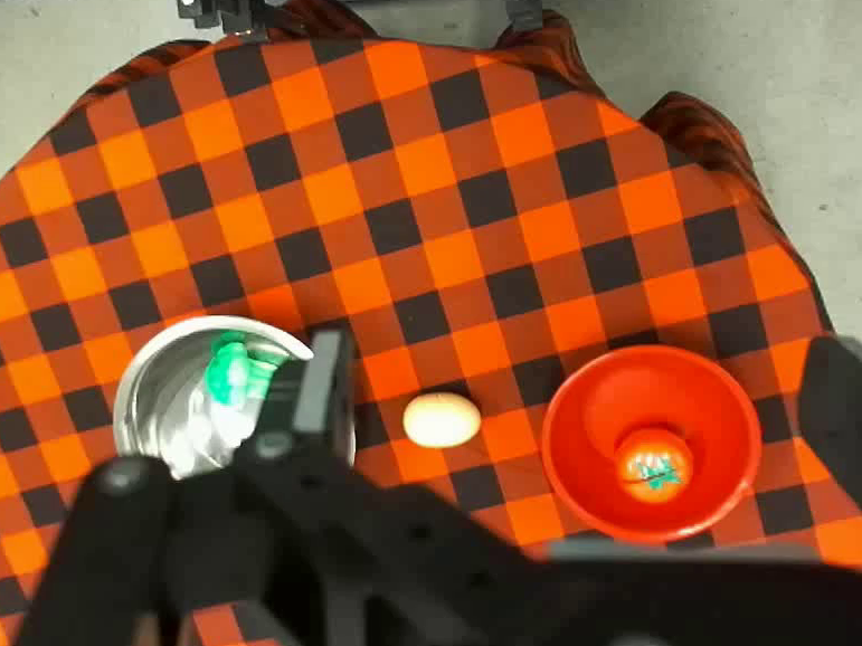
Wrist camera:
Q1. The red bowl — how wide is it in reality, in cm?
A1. 16.1

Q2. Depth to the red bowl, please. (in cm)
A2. 67.6

